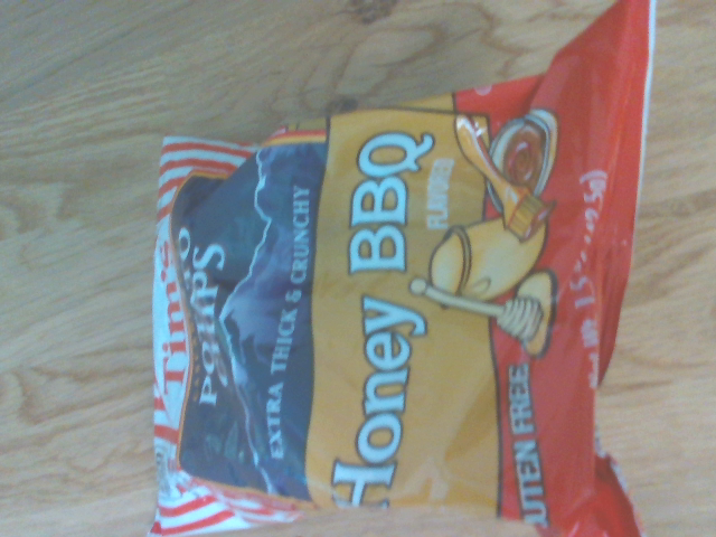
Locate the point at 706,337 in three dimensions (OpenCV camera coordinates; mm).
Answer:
(123, 24, 241)

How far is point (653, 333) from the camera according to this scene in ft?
0.805

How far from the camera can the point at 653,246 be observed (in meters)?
0.248

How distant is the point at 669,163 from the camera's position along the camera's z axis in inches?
9.80

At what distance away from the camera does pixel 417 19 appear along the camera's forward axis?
27.9 cm

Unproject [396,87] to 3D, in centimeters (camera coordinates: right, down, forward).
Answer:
(1.6, -7.5, 27.9)

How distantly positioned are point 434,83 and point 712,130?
0.341 feet

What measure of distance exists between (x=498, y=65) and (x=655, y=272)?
99mm

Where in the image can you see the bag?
(391, 324)

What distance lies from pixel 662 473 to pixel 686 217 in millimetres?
91

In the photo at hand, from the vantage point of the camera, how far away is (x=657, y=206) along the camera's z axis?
0.249m

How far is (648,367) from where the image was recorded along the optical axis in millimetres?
245

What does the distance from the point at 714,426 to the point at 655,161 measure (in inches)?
3.79

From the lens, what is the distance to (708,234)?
244 millimetres

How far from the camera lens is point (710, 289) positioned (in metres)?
0.242
